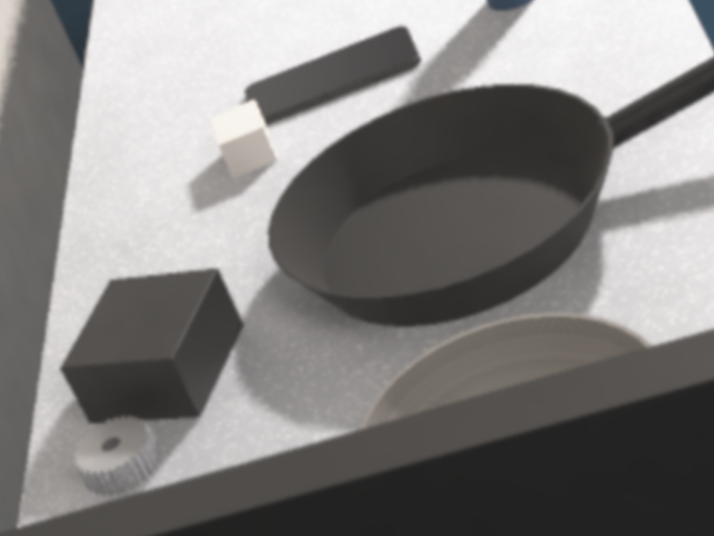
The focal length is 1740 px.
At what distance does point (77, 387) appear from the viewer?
1152 mm

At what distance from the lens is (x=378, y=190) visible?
1.284 m

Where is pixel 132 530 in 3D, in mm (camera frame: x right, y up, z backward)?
(-62, -73, -479)

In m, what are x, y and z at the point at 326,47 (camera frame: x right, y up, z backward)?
(-0.027, 0.189, -1.509)

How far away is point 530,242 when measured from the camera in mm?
1171

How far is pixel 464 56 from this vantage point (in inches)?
55.68

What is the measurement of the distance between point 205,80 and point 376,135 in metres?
0.299

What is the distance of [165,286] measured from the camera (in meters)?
1.182

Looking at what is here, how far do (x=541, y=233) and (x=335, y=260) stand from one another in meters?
0.148

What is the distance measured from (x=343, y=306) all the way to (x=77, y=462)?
20.1 centimetres

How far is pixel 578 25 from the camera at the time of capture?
1.393 metres

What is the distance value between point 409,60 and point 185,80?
0.233 meters

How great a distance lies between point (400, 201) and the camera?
126.5 cm

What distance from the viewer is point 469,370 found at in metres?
1.051

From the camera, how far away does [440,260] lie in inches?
46.79

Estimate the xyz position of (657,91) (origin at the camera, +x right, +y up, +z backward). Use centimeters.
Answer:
(19.6, 11.6, -117.8)
